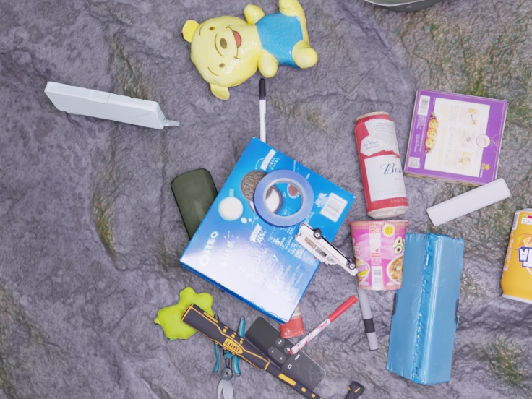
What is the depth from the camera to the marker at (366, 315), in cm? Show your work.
Opposite edges: (360, 288), (374, 350)
Actual size across the view ≈ 10.5 cm
Size in the image = sqrt((374 - 360)^2 + (350 - 288)^2) = 64 px
Focal length ≈ 660 px
Distance = focal length * actual size / size in the image = 660 * 10.5 / 64 = 108.3 cm
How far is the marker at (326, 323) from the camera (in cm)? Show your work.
Opposite edges: (289, 354), (356, 296)
Actual size across the view ≈ 14.6 cm
Size in the image = sqrt((356 - 289)^2 + (354 - 296)^2) = 89 px
Distance = focal length * actual size / size in the image = 660 * 14.6 / 89 = 108.3 cm
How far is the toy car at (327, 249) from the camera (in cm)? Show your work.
Opposite edges: (299, 228), (355, 275)
Actual size across the view ≈ 11.4 cm
Size in the image = sqrt((355 - 299)^2 + (275 - 228)^2) = 73 px
Distance = focal length * actual size / size in the image = 660 * 11.4 / 73 = 103.1 cm
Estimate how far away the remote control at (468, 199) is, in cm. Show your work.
Opposite edges: (429, 217), (507, 186)
Actual size across the view ≈ 13.5 cm
Size in the image = sqrt((507 - 429)^2 + (217 - 186)^2) = 84 px
Distance = focal length * actual size / size in the image = 660 * 13.5 / 84 = 106.1 cm
